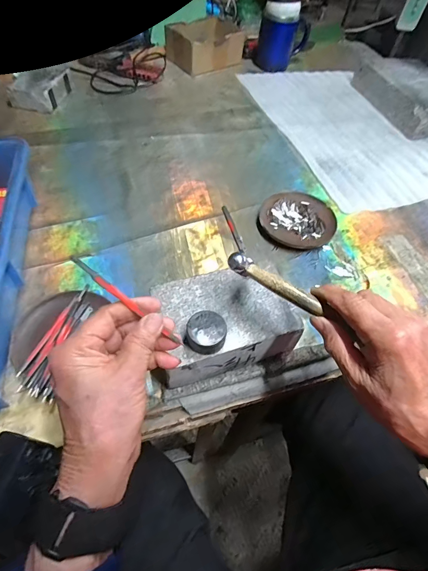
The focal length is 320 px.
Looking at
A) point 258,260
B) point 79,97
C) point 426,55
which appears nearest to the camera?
point 258,260

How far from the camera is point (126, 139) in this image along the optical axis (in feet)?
1.979

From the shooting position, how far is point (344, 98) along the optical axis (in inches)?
29.44

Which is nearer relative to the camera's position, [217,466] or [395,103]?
[395,103]

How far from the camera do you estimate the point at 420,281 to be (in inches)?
18.00

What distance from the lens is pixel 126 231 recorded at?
474 mm

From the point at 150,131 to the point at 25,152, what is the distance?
251 millimetres

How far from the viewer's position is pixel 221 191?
1.738 ft

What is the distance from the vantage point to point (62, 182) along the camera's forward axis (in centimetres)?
52.7

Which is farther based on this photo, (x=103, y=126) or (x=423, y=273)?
(x=103, y=126)

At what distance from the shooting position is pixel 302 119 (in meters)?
0.681

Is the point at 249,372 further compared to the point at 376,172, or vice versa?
the point at 376,172

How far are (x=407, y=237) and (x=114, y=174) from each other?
0.483 meters

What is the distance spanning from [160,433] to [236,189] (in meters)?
0.380

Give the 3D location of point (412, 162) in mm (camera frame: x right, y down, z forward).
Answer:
(377, -233, 616)

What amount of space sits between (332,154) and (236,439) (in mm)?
683

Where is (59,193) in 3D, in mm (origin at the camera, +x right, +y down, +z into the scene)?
(-245, -146, 512)

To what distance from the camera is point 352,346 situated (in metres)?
0.243

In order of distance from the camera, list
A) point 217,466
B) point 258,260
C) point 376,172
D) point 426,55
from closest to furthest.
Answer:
point 258,260
point 376,172
point 217,466
point 426,55

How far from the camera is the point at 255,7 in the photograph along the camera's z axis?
40.72 inches

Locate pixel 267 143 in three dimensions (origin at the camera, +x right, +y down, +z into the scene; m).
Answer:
(0.103, -0.274, 0.627)

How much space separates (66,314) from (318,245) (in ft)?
1.158

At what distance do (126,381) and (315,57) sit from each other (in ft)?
3.831
